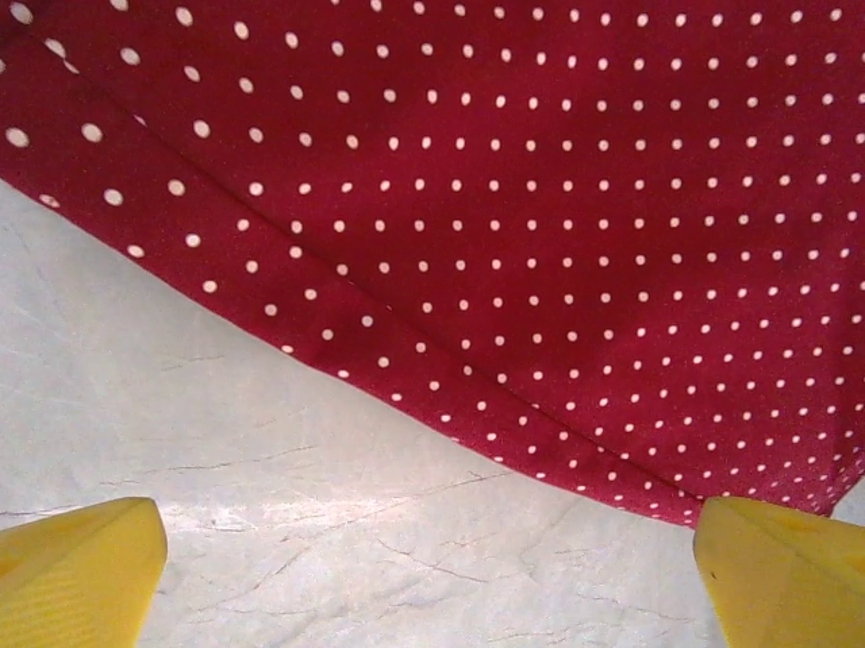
Where do I need to move, side to side and up and down, to be pointing at the red cloth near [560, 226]?
(A) left 44 mm / up 26 mm
(B) left 44 mm / down 26 mm
(C) right 44 mm / up 26 mm
(D) right 44 mm / down 26 mm
(C) right 44 mm / up 26 mm
What's the approach distance from the fingertips to the red cloth?
(A) 196 mm
(B) 27 mm
(C) 53 mm
(D) 102 mm
(D) 102 mm
